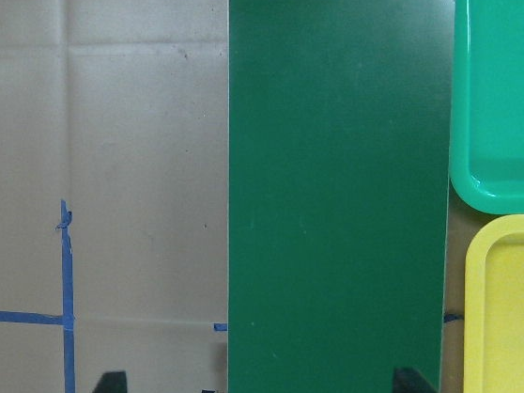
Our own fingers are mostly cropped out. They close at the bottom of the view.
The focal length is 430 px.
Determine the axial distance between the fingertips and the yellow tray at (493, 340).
approx. 19.4 cm
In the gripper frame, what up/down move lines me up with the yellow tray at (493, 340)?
5.8 cm down
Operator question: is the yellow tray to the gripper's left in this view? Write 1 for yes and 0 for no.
0
